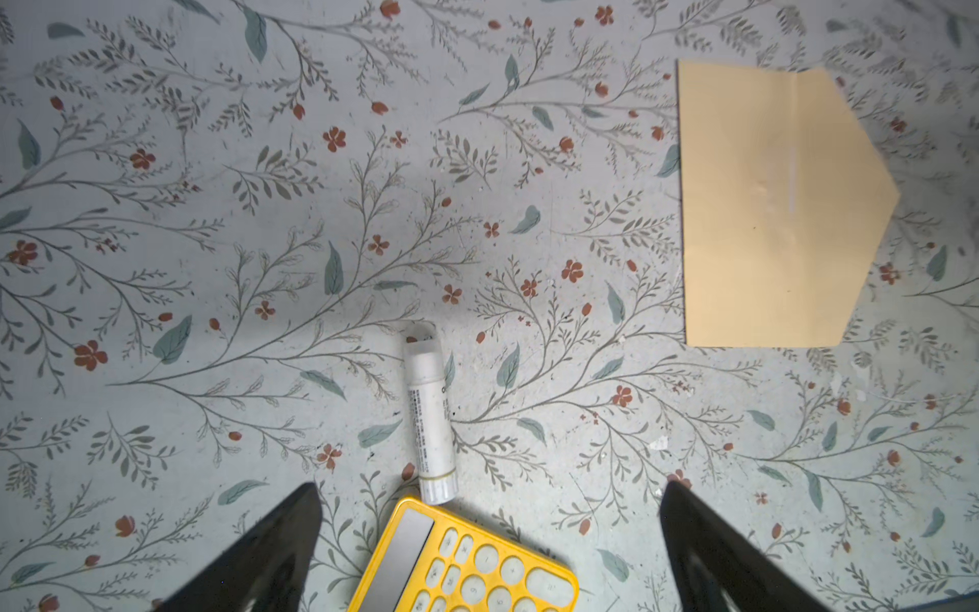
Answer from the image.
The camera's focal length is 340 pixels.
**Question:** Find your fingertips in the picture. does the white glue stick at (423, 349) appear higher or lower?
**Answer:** In the picture, the white glue stick at (423, 349) appears higher than the fingertips.

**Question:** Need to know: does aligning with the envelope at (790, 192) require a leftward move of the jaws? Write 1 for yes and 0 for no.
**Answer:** 0

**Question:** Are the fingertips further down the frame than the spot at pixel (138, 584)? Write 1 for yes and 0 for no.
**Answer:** 0.

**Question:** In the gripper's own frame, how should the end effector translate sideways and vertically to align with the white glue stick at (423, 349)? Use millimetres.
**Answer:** The gripper should go 42 millimetres left and 39 millimetres down.

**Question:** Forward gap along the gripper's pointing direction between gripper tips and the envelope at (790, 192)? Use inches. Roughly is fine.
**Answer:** 9 inches more.

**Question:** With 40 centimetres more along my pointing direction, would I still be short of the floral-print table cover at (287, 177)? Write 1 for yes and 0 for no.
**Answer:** 0

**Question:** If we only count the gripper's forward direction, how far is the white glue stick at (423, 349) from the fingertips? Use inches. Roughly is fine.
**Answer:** Roughly 5 inches ahead of the tips.

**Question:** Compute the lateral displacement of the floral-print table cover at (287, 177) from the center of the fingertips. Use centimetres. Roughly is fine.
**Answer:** Roughly 14 centimetres left.

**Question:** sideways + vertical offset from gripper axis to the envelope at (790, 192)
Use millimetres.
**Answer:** Aligning the claw with the envelope at (790, 192) in the gripper frame takes 255 millimetres right and 39 millimetres up.

